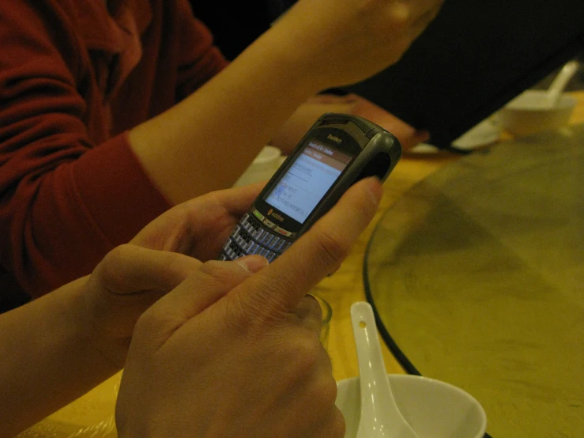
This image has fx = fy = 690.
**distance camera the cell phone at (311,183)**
In this image, the depth of the cell phone at (311,183) is roughly 309 millimeters.

